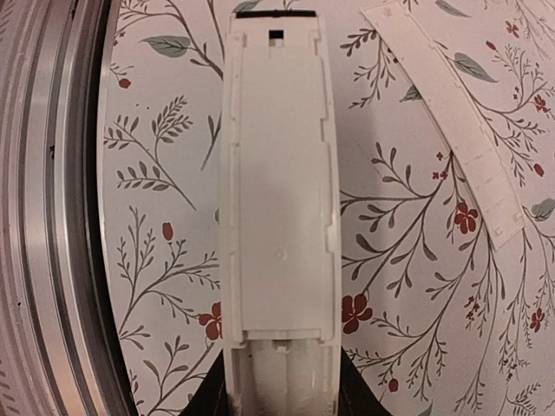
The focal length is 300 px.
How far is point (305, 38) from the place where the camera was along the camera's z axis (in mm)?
73

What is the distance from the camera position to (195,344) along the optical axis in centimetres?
12.9

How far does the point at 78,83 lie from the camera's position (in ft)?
0.476

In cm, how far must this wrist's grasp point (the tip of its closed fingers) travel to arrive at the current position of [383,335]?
5.9

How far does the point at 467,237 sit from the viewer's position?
0.128 meters

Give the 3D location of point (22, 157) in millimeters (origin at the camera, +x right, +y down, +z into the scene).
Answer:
(-166, -32, 140)

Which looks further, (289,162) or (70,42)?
(70,42)

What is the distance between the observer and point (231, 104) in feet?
0.235

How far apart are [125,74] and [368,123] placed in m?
0.135

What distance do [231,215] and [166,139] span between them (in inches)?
3.51

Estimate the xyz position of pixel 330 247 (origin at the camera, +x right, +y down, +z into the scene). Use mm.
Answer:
(12, 10, 67)

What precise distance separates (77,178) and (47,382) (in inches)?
5.42

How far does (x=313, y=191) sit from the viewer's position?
6.8 centimetres

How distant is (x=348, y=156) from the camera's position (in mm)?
133

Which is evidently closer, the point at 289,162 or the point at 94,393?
the point at 289,162

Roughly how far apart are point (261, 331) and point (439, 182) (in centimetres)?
11.2

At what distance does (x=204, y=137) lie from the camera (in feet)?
0.446

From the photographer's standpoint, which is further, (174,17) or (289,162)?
(174,17)

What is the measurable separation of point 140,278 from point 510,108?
22.5 centimetres

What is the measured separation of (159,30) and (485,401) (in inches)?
11.50

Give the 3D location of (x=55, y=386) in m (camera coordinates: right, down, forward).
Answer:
(-0.145, 0.118, 0.128)

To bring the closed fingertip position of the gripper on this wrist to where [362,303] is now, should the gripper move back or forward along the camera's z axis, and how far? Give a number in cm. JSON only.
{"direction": "forward", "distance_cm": 3.4}

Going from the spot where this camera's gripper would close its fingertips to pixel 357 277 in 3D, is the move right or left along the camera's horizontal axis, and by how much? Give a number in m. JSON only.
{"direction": "right", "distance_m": 0.034}

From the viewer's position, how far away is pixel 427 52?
13.5cm

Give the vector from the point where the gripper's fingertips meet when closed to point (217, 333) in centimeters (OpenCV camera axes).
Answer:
(-3.0, 0.8, 3.6)
